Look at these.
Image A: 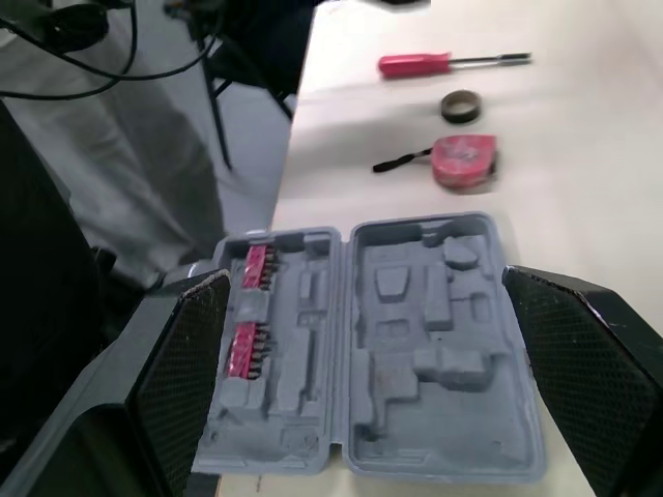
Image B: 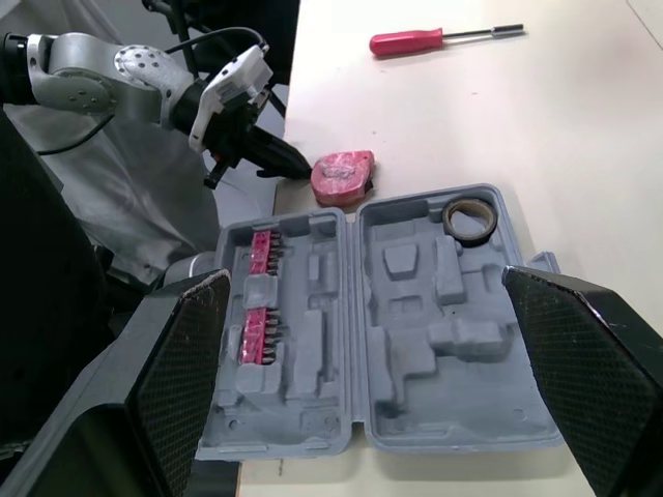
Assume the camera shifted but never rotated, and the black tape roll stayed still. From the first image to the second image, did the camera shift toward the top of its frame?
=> Yes.
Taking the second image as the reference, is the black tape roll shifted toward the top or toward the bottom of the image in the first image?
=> Toward the top.
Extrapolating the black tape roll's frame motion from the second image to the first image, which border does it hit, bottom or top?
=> Top.
